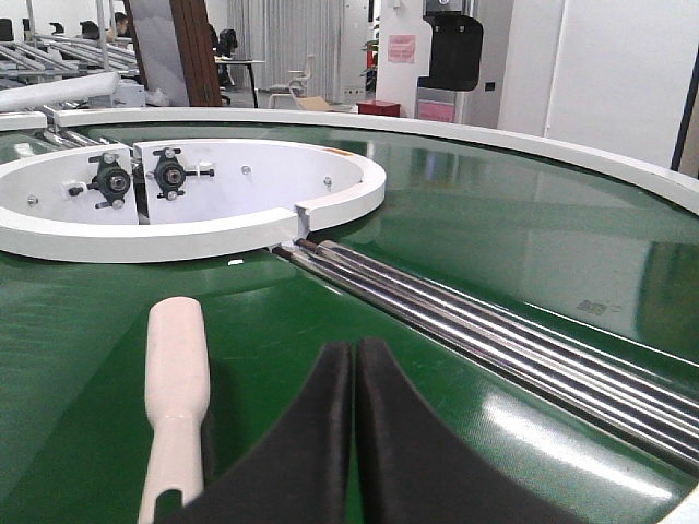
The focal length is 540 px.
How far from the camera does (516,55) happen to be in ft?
11.568

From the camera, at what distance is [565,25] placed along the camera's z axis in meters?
3.301

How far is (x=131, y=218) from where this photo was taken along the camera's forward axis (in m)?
1.081

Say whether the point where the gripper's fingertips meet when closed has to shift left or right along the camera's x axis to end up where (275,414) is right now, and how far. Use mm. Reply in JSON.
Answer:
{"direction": "left", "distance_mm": 54}

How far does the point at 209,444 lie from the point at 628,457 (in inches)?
10.74

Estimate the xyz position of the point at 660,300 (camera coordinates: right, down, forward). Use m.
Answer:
(0.326, 0.060, 0.576)

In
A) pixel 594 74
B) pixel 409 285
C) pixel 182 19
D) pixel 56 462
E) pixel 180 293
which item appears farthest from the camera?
pixel 594 74

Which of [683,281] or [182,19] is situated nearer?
[683,281]

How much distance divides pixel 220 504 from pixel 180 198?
1135 mm

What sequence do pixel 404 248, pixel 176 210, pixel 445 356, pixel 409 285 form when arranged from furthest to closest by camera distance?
pixel 176 210 → pixel 404 248 → pixel 409 285 → pixel 445 356

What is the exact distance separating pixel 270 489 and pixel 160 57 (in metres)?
2.347

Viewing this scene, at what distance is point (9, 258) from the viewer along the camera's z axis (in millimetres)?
624

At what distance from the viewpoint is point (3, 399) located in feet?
1.285

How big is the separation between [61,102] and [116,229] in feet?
4.813

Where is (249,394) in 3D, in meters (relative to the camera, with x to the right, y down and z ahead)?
(-0.076, 0.113, 0.407)

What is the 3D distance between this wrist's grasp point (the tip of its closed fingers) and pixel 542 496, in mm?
262

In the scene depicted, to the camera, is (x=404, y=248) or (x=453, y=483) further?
(x=404, y=248)

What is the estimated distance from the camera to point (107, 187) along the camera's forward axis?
1.015 m

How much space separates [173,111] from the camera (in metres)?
1.611

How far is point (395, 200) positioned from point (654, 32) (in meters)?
2.815

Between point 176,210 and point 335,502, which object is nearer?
point 335,502

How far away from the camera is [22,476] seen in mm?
326

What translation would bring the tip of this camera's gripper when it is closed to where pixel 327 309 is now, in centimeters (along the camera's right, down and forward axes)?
(-2.4, 3.5, 41.6)

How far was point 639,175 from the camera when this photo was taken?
103.7cm

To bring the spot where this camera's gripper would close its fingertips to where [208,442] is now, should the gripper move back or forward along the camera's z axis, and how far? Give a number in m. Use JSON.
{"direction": "forward", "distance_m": 0.235}

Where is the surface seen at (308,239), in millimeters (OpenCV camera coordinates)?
(-57, -6, 728)

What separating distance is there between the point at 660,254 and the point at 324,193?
0.605 m
